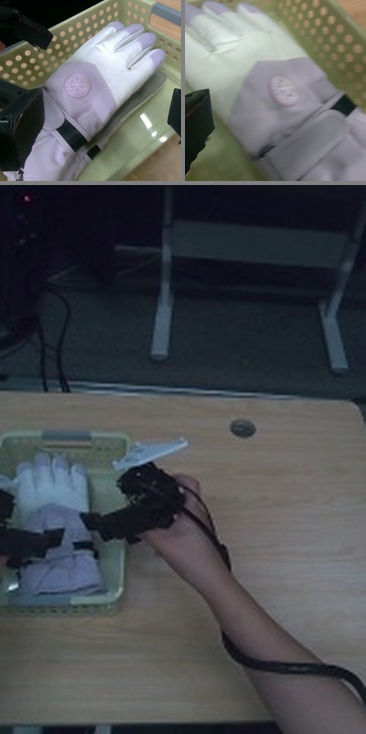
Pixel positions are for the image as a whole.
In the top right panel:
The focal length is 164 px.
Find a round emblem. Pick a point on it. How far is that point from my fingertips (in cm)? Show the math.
Where the fingertips would meet: at (290, 101), depth ≈ 11.4 cm
Round emblem: at (284, 90), depth ≈ 13.2 cm
Ahead = object depth - fingertip depth = 13.2 - 11.4 = 1.8 cm
Right of the fingertips ≈ -0.3 cm
Down from the fingertips ≈ -0.8 cm
Distance = sqrt(ahead^2 + right^2 + down^2) = sqrt(1.8^2 + (-0.3)^2 + (-0.8)^2) = 2.0 cm
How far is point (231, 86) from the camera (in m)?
0.127
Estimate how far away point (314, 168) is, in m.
0.119
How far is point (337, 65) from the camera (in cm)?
20.5
